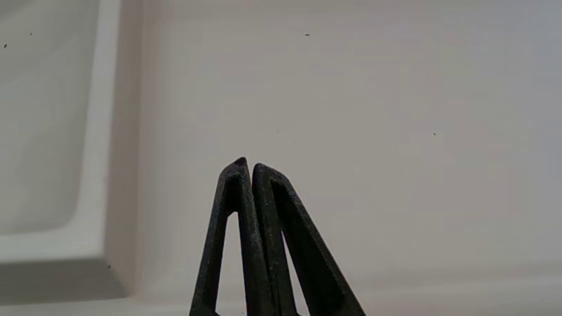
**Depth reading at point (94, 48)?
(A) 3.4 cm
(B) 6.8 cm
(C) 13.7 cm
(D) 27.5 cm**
D

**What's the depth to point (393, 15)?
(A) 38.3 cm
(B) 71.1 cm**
A

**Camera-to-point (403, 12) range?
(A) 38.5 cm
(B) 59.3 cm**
A

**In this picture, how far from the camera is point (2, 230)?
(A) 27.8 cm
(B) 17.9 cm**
A

